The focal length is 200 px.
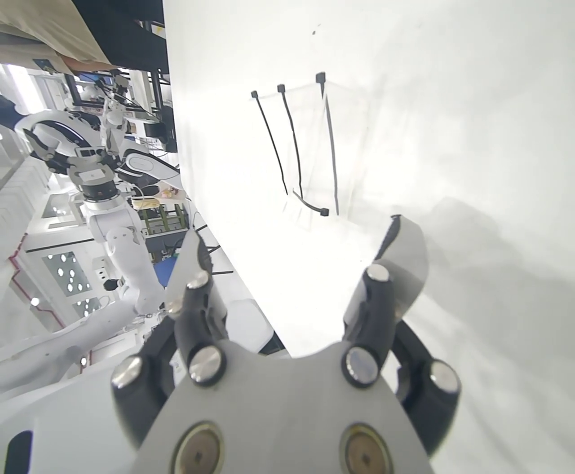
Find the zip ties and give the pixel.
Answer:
(295,143)

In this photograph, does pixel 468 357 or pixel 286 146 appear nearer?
pixel 468 357

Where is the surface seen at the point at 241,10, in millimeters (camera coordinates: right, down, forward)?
(-62, -227, 214)

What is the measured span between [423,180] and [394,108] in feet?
0.15

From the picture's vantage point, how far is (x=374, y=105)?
125 mm

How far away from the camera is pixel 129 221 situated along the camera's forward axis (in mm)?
552

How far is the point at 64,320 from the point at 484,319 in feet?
22.49

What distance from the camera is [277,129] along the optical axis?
21.1 cm

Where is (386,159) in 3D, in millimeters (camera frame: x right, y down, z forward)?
(55, -40, 126)

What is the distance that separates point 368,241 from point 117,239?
0.66 m

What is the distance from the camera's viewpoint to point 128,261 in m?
0.56

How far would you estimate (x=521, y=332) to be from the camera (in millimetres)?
91

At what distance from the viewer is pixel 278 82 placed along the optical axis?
0.19 metres

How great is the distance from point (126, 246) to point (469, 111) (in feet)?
2.39

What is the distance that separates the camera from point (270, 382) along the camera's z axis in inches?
2.12

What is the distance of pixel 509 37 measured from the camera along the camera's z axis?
7.7 cm

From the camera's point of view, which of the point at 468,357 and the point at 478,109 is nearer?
the point at 478,109

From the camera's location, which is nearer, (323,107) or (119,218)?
(323,107)
